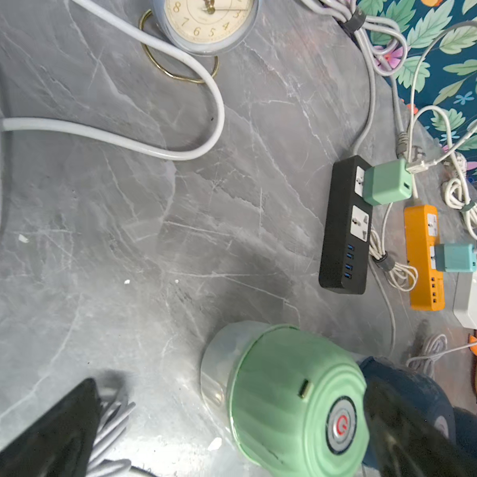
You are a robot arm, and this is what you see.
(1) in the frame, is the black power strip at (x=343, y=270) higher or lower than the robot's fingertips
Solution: Higher.
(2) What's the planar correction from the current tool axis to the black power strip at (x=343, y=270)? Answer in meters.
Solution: 0.120 m to the right, then 0.076 m down.
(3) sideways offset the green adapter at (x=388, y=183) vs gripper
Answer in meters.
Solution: 0.175 m to the right.
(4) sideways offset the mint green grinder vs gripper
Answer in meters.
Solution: 0.026 m to the right.
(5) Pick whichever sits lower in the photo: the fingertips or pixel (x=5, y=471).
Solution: Pixel (x=5, y=471).
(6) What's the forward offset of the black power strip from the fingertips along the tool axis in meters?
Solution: 0.190 m.
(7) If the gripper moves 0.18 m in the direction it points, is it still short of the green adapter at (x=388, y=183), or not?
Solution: Yes.
